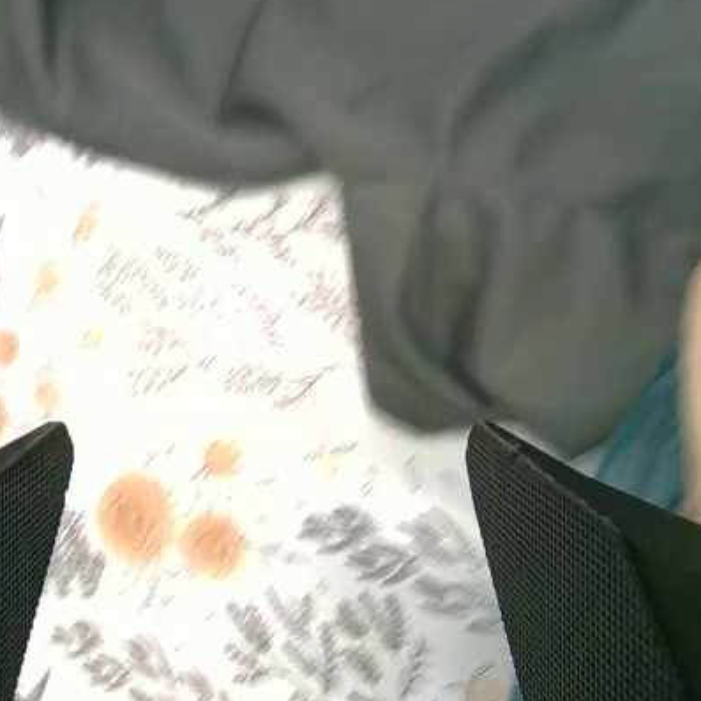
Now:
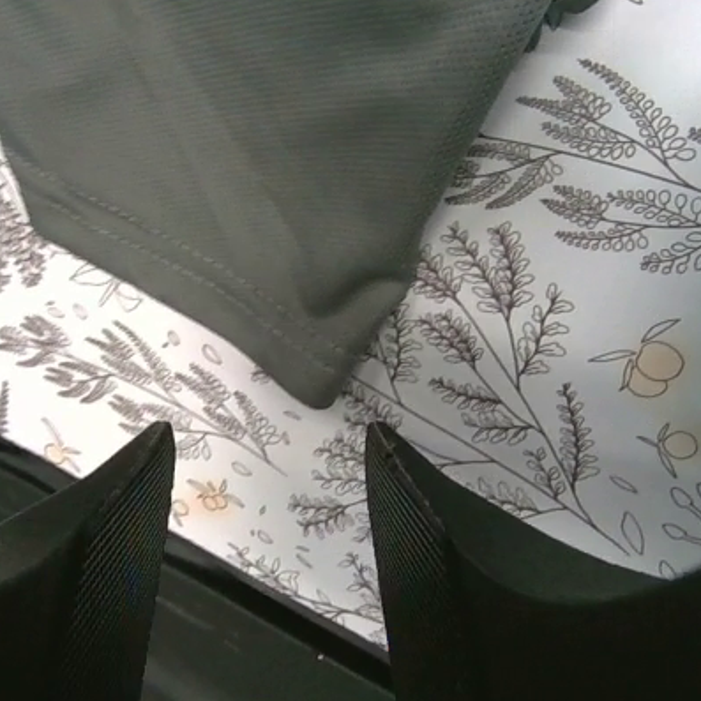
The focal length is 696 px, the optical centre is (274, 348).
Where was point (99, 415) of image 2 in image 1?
out of view
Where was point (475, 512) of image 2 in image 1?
on the gripper
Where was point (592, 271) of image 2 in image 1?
[442, 629]
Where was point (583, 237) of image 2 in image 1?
[436, 608]
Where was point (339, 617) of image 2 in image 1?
out of view
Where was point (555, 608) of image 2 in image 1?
on the gripper
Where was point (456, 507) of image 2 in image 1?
on the gripper
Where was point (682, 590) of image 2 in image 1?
on the gripper
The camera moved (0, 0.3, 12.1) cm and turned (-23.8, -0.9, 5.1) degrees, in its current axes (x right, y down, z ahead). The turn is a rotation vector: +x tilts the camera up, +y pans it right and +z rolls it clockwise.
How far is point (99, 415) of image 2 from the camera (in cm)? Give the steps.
Match in image 1: out of view, so can't triangulate
Depth: about 22.9 cm
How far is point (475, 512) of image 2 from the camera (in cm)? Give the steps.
Match in image 1: it moves with the camera, so can't triangulate
Depth: about 9.4 cm
